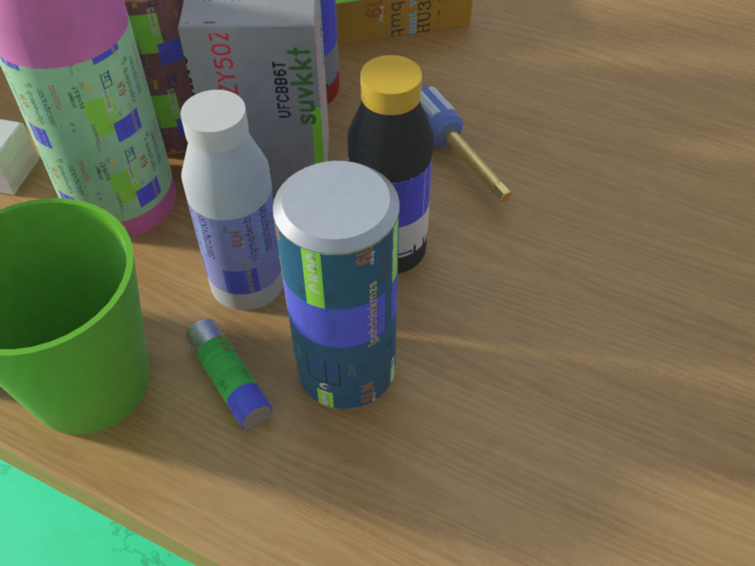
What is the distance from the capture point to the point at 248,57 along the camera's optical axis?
17.53 inches

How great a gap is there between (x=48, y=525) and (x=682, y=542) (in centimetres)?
111.2

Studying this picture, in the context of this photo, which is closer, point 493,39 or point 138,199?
point 138,199

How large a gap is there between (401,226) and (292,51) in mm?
111

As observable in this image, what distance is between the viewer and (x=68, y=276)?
42.9 centimetres

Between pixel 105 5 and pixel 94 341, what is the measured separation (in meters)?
0.17

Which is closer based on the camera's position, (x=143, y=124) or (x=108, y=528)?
(x=143, y=124)

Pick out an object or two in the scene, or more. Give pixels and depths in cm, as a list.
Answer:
- box [265,73]: 45.3 cm
- battery [228,374]: 42.6 cm

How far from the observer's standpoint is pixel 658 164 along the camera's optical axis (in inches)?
21.52

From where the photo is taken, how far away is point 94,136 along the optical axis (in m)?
0.44

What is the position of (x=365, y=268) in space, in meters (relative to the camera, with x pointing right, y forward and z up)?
(-0.005, 0.342, 0.006)

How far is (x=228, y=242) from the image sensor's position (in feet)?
1.40

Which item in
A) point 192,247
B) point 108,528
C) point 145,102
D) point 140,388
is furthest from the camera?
point 108,528

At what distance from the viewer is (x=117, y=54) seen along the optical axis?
423mm

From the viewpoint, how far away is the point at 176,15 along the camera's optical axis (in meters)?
0.48

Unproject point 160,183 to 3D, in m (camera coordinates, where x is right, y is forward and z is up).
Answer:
(-0.131, 0.500, 0.060)

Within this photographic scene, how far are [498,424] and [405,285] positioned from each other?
10.2 centimetres

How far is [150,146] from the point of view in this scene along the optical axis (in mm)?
477
